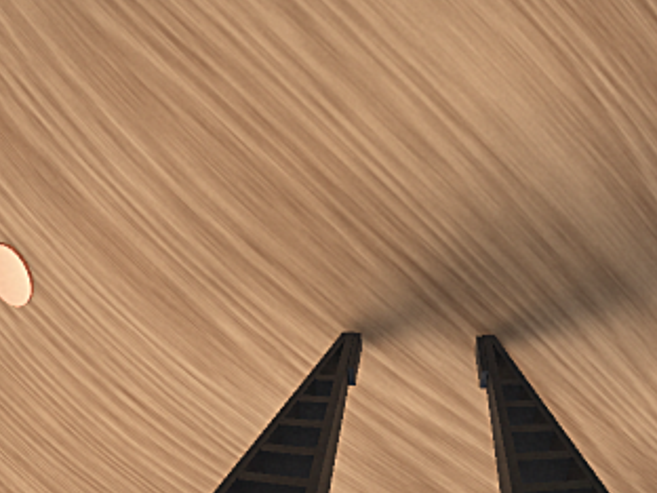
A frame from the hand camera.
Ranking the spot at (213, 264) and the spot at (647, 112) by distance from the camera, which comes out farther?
spot at (213, 264)

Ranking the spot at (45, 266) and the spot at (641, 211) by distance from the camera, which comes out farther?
spot at (45, 266)

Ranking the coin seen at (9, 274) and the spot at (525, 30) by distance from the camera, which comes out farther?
coin seen at (9, 274)

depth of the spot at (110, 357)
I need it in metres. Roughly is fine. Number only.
0.17

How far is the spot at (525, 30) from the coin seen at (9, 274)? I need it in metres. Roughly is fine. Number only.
0.19

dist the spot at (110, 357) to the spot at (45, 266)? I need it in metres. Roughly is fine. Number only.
0.04

